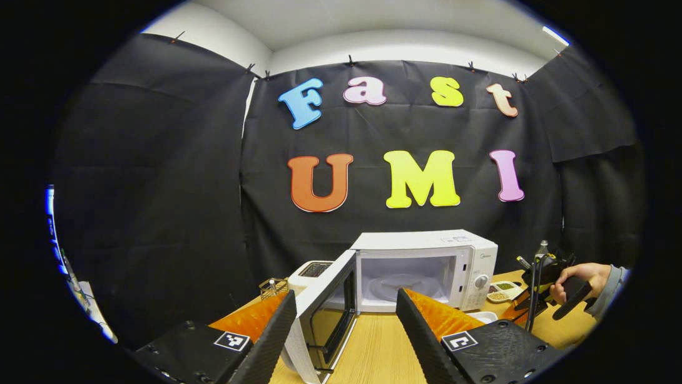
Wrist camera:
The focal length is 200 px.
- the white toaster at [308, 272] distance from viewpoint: 21 inches.
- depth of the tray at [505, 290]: 17 inches.
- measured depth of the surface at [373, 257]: 20 inches.
